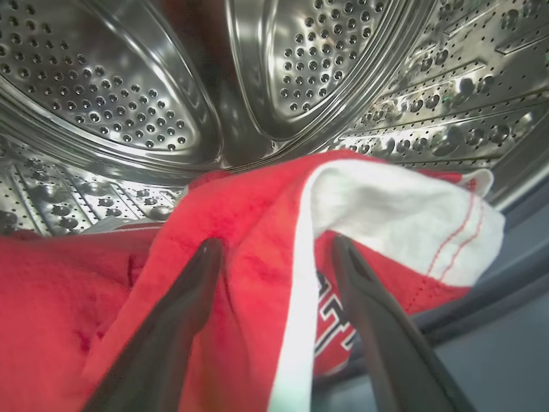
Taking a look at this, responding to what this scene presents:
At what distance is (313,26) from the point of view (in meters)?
0.32

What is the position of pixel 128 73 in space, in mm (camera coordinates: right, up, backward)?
(-165, 150, -320)

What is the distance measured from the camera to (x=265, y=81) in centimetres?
34.6

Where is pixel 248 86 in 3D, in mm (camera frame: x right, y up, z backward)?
(-31, 144, -346)

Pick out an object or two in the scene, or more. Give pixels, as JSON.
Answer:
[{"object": "clothes", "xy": [23, 297]}]

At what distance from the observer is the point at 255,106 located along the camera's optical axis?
36.4cm

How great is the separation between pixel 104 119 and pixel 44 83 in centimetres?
6.7

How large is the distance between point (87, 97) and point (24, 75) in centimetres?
6.2

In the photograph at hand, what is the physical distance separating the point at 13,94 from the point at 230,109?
23.3 cm

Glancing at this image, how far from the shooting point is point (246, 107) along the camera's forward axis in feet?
1.18

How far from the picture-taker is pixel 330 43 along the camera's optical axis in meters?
0.32

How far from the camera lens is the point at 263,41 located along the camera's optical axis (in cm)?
31.9

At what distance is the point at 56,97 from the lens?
314mm

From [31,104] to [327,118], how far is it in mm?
347

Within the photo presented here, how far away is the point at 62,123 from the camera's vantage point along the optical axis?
32.4 cm
